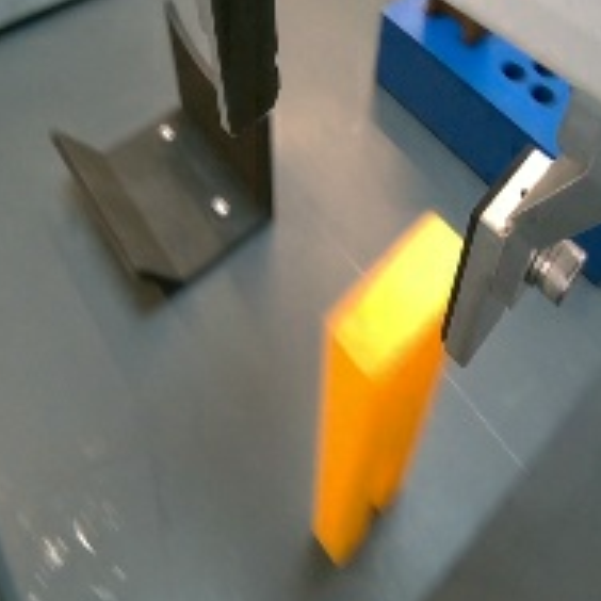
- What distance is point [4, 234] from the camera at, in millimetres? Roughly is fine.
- It's roughly 361 mm from the lens.
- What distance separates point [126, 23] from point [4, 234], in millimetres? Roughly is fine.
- Somewhere around 204 mm.
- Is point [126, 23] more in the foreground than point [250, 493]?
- no
